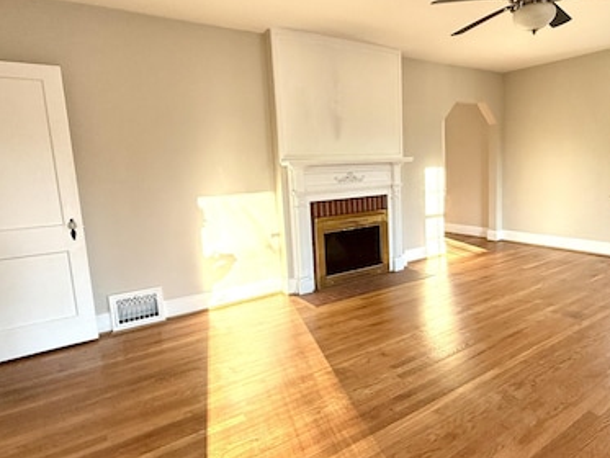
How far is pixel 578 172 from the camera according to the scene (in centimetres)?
502

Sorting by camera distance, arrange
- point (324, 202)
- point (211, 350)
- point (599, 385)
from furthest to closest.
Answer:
point (324, 202)
point (211, 350)
point (599, 385)

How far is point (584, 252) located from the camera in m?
5.02

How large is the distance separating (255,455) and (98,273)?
2307mm

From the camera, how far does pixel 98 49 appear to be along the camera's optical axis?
11.6 feet

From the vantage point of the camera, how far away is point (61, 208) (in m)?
3.39

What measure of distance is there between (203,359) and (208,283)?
114cm

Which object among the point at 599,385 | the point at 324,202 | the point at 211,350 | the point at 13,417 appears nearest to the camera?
the point at 599,385

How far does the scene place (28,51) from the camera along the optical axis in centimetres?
336

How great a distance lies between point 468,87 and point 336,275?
11.0ft

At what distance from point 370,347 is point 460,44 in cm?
354

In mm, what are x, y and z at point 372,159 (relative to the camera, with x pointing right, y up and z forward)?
(793, 776, 4525)

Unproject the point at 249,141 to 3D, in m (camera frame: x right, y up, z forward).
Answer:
(-0.48, 0.85, 4.16)

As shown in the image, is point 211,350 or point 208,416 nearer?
point 208,416

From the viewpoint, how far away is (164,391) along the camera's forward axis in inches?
104

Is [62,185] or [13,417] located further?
[62,185]

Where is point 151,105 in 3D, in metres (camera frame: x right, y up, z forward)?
(-1.22, 1.03, 3.72)

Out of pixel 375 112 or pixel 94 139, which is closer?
pixel 94 139

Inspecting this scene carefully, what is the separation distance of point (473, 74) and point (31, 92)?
502cm

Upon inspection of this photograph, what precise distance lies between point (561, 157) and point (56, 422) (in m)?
5.95

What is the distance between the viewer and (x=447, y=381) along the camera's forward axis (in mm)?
2336

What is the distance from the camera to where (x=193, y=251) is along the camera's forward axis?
401 cm

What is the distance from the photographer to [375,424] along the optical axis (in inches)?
80.9
